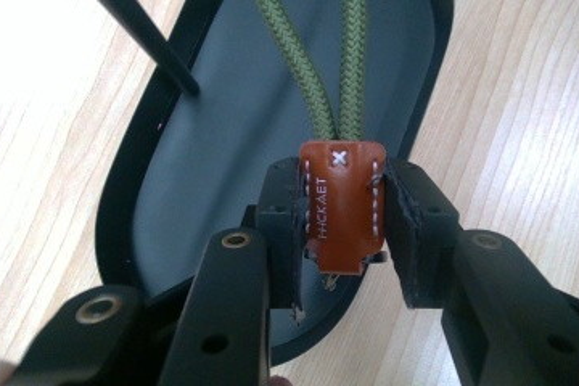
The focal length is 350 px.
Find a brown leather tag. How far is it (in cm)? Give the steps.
Location: (340, 164)
Edges: (342, 142), (342, 274)
Size in pixels = 274 − 142 = 132 px
Real size ≈ 3.8 cm
Depth = focal length × real size ÷ size in pixels = 350 × 3.8 ÷ 132 = 10.1 cm
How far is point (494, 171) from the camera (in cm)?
23.1
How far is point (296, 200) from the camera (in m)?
0.088
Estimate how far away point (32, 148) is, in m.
0.226
